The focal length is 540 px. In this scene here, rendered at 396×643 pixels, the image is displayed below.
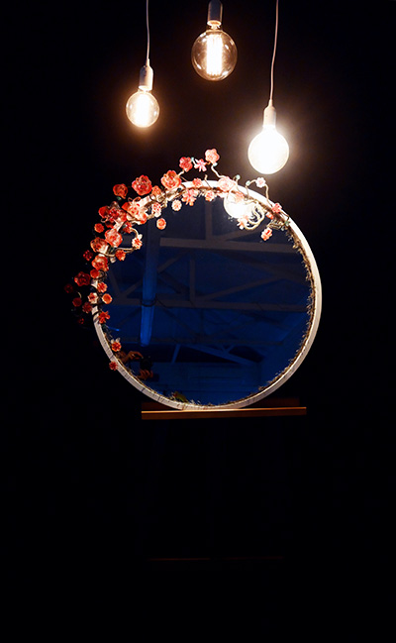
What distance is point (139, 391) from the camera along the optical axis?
150cm

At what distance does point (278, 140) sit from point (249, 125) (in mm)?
202

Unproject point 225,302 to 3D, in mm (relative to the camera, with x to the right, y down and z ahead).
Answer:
(74, -51, 1466)

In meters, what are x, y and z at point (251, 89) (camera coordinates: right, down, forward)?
(0.17, -0.73, 1.71)

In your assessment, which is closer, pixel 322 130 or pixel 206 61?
pixel 206 61

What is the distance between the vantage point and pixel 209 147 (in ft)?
5.45

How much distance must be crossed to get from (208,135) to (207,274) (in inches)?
19.5

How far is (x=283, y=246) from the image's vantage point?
1.50 m

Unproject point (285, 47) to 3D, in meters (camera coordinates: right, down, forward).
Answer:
(0.28, -0.88, 1.74)

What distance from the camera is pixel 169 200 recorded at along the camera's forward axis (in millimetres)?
1485

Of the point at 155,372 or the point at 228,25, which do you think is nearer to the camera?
the point at 155,372

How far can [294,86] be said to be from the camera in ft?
5.68

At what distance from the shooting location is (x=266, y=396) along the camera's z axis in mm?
1460

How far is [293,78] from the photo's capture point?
5.69 ft

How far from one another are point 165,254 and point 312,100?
0.75 m

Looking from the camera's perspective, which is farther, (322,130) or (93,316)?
(322,130)

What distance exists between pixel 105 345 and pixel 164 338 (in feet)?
0.52

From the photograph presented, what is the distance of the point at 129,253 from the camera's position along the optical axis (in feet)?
4.79

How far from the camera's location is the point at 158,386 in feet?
4.69

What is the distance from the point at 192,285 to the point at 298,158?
59 centimetres

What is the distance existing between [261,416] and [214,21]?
1026mm
